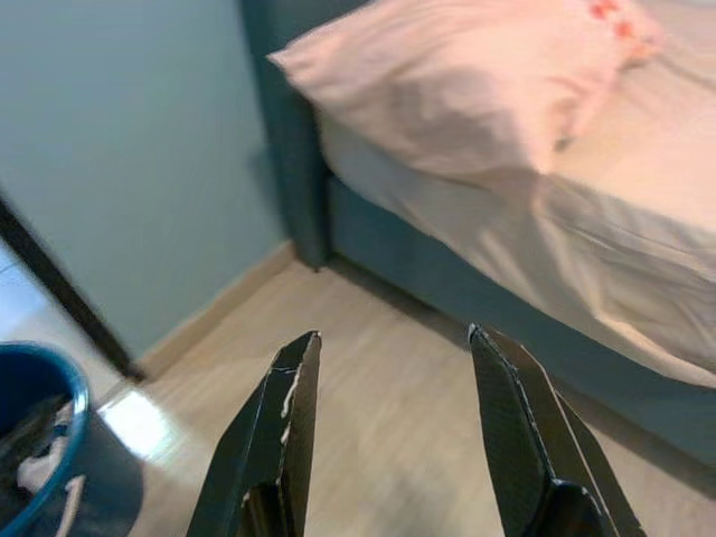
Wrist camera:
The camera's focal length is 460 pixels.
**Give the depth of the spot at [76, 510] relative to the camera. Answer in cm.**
57.6

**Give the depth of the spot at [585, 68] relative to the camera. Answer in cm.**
56.0

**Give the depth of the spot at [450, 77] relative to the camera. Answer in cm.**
52.4

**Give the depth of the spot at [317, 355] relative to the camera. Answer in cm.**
10.6

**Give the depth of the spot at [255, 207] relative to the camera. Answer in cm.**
93.7

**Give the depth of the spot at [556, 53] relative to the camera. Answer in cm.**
54.1

